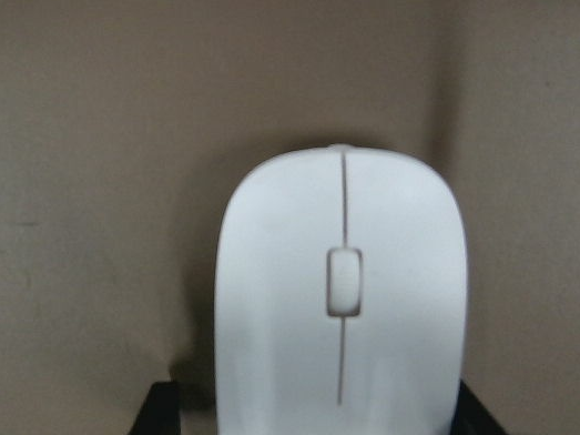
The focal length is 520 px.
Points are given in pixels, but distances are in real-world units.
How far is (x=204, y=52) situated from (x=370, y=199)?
0.162ft

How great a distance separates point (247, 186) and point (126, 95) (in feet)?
0.117

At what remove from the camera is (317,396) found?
0.124 meters

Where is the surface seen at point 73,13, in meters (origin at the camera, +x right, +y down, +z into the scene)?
(-0.047, -0.045, 0.110)

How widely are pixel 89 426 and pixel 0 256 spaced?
0.060 meters

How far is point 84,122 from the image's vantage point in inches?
4.71

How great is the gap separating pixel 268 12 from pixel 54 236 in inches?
3.03

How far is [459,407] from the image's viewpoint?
0.133m

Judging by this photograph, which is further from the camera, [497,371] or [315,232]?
[497,371]

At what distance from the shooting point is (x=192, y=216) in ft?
0.425

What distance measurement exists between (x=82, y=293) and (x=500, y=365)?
0.389 feet

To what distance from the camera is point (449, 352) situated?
0.405 feet

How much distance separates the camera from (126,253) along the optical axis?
0.133m

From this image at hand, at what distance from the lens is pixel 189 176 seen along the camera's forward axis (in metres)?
0.126

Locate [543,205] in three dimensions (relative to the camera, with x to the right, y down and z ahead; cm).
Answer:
(6.3, -0.3, 13.2)

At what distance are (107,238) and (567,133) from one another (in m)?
0.116

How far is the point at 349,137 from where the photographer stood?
123mm

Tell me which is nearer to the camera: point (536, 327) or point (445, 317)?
point (445, 317)

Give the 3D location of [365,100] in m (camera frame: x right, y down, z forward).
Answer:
(0.017, -0.027, 0.120)

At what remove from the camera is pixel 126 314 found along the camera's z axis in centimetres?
14.0
